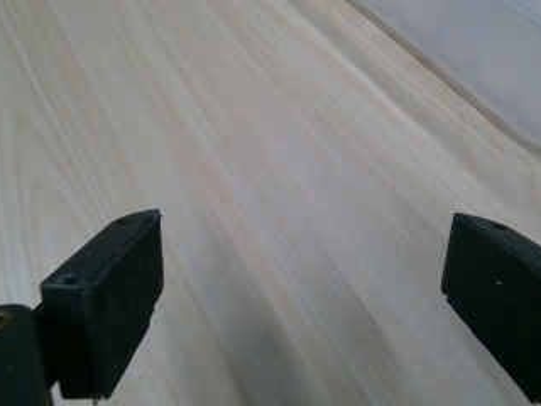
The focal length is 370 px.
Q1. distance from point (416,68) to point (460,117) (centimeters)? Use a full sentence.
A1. In the real scene, point (416,68) and point (460,117) are separated by 3.6 cm, point to point.

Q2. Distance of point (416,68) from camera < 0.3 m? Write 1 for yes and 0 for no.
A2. 1

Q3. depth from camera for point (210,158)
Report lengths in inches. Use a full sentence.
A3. The distance between the lens and point (210,158) is 6.5 in.

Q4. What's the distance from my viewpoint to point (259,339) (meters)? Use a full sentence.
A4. From where the picture was taken, point (259,339) is about 0.127 m away.

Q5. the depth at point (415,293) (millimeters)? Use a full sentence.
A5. Measured from the camera, point (415,293) is 135 mm away.

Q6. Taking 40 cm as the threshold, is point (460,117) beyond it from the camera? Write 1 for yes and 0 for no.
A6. 0

